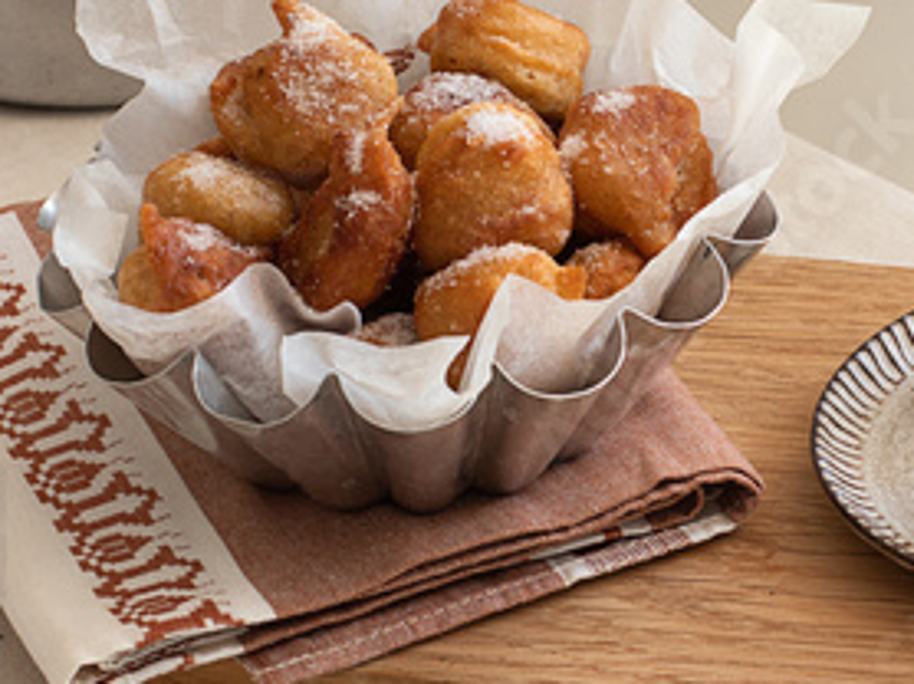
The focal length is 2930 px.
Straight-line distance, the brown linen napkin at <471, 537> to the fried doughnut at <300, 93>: 14 cm.
